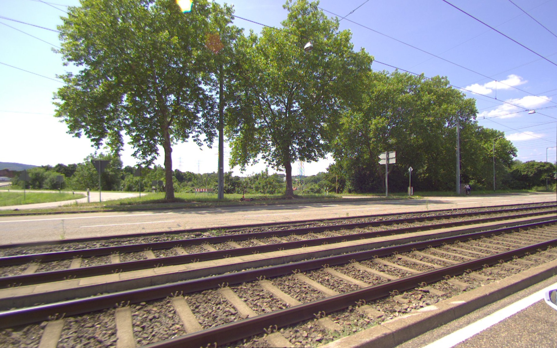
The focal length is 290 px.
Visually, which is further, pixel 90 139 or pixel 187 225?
pixel 90 139

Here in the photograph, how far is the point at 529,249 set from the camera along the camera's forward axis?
678 centimetres

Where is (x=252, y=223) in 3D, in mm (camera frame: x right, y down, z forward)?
(-881, 1434, 9024)

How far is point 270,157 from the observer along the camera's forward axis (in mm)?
31988

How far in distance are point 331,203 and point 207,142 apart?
10.5 meters

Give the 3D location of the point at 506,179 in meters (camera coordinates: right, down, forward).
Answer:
(43.08, 0.52, 54.36)

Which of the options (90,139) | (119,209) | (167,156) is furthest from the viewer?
(167,156)

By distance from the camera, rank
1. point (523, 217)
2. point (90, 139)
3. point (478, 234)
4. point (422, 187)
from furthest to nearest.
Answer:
point (422, 187)
point (90, 139)
point (523, 217)
point (478, 234)

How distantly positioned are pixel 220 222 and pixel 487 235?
8508mm

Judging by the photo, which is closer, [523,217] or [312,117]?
[523,217]

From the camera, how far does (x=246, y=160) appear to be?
106 feet

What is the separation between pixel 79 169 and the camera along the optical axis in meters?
71.8

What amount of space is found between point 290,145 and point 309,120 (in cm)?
252

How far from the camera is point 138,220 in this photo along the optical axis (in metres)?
10.8

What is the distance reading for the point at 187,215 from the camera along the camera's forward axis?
503 inches

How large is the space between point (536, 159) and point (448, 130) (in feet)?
96.1

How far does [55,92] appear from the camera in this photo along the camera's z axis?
16.6 m

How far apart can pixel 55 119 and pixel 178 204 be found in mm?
9142

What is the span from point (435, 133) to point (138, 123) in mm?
36744

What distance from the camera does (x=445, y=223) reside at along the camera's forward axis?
34.3 feet

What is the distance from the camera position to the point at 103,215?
499 inches

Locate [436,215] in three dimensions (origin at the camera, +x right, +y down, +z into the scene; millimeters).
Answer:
(6958, 1709, 12766)

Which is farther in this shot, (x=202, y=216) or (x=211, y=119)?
(x=211, y=119)
